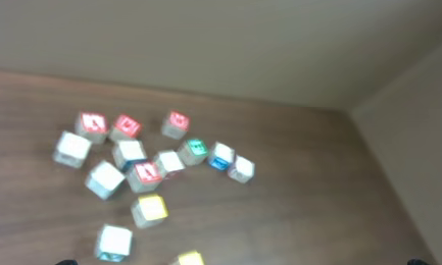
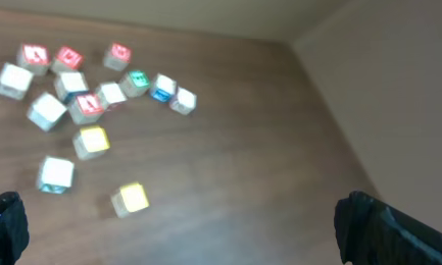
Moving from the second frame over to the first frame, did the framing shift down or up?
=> up
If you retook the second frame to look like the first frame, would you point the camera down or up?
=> up
